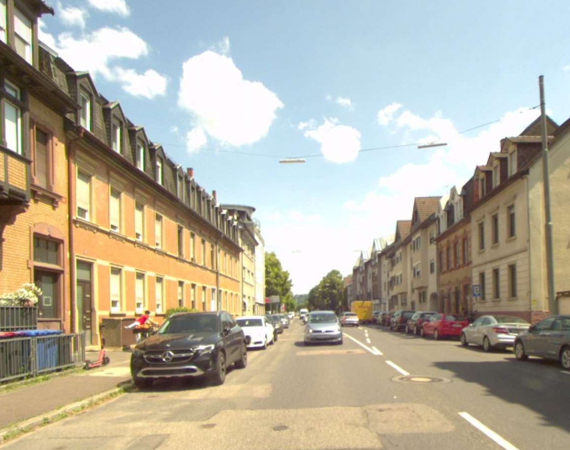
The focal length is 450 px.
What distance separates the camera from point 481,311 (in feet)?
91.8

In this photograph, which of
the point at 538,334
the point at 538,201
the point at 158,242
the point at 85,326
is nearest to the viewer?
the point at 538,334

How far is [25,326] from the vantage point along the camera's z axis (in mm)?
11900

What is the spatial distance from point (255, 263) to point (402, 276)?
1858 cm

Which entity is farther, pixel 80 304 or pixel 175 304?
pixel 175 304

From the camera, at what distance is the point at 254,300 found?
178 feet

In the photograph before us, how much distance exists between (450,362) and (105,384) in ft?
31.7

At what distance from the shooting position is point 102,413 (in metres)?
7.92

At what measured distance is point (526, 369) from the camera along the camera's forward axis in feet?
37.7

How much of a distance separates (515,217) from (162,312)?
19.3 meters

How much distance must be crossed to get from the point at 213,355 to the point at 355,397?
3225 millimetres

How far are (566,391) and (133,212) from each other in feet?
60.9

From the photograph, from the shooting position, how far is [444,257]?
1468 inches

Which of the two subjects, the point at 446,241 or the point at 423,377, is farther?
the point at 446,241

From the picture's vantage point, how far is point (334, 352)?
54.3 ft

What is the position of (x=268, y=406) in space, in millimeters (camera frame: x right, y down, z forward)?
(-273, 3246, 7719)

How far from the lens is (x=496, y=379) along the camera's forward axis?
983cm

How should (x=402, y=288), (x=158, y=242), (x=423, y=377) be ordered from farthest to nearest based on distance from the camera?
(x=402, y=288)
(x=158, y=242)
(x=423, y=377)

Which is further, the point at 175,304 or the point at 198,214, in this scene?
the point at 198,214

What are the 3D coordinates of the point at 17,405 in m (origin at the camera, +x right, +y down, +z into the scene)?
(-4.78, 3.27, 8.13)

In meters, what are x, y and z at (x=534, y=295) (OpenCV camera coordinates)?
(12.28, 3.36, 20.92)

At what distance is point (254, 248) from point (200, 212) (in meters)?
25.6

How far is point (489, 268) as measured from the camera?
88.0 ft
